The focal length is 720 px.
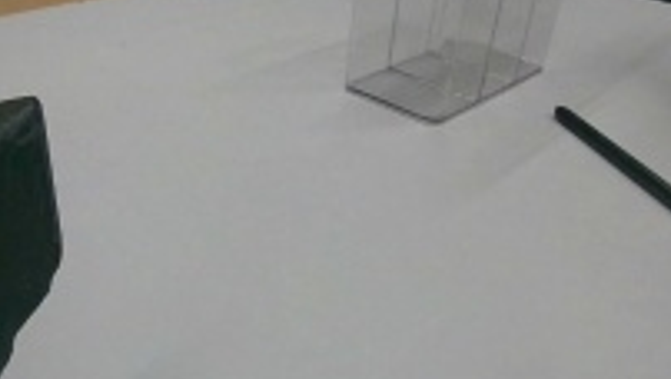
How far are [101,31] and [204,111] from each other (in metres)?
0.122

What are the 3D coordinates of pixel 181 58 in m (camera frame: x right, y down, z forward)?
(-0.085, -0.072, 0.392)

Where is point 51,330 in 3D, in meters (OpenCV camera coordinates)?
(-0.080, 0.040, 0.204)

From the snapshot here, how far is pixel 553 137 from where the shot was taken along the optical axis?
354 millimetres

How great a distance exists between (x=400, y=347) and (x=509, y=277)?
2.21 inches

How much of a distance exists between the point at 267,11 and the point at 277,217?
0.250 m

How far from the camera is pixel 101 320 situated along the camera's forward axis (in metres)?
0.209

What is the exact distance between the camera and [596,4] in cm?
58.8

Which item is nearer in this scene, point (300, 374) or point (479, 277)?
point (300, 374)

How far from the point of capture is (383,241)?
0.261m

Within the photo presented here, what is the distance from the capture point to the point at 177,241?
0.812ft

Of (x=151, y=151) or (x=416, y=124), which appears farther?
(x=416, y=124)

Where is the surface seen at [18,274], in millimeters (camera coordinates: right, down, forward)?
(-39, 10, 89)

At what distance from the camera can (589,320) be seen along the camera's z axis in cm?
23.4

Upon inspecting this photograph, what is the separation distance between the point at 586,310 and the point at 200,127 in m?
0.179

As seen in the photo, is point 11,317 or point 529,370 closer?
point 11,317

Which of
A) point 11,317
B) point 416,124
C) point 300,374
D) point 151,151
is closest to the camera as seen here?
point 11,317

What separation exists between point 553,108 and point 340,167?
143 millimetres

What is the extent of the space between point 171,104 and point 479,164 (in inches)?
5.76

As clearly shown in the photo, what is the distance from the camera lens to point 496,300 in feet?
0.779

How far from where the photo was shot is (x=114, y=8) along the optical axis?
454 mm

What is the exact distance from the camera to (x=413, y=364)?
0.208 meters

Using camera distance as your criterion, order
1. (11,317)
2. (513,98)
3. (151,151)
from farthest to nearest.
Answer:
(513,98), (151,151), (11,317)
